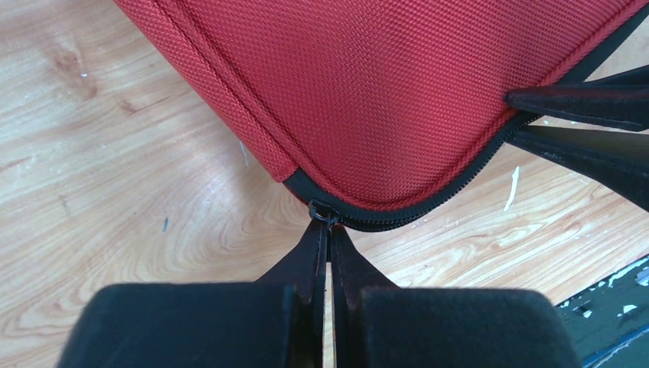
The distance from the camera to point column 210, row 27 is 10.5 cm.
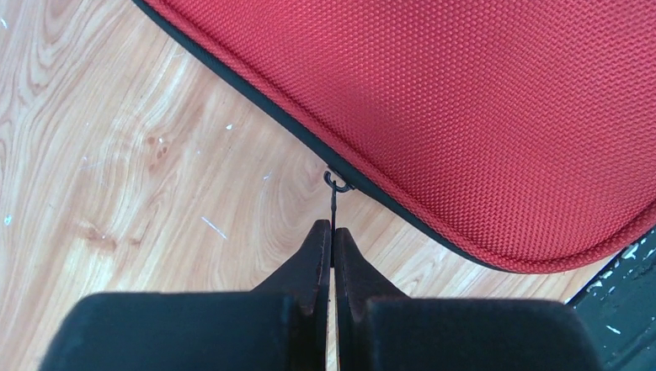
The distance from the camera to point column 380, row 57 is 11.0 cm.
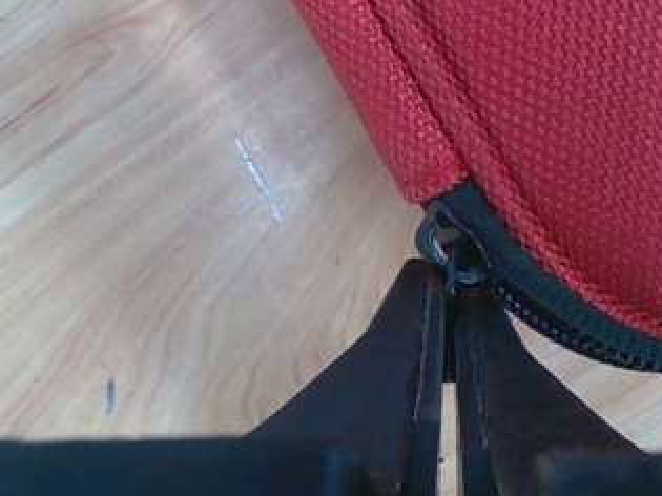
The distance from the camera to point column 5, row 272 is 22.5 cm.
